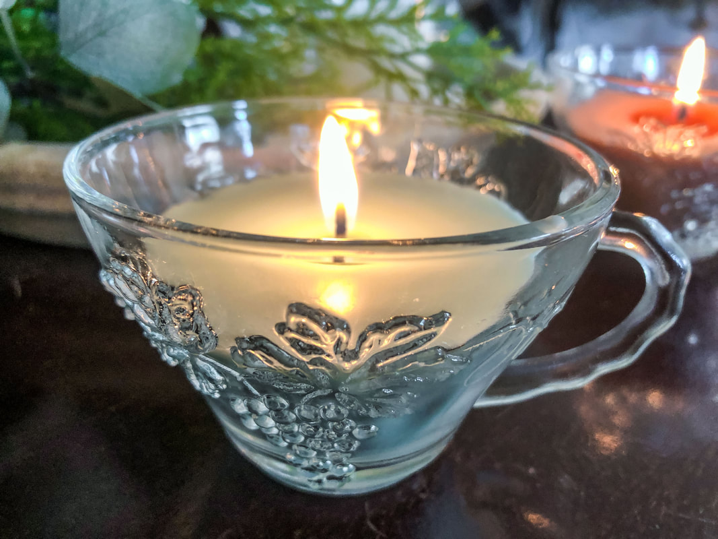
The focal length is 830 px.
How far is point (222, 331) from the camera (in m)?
0.13
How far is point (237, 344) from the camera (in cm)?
12.8
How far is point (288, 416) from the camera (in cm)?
13.7
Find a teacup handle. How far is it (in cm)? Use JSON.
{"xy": [620, 336], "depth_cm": 15.2}
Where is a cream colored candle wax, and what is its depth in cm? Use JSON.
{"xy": [353, 273], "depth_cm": 11.8}
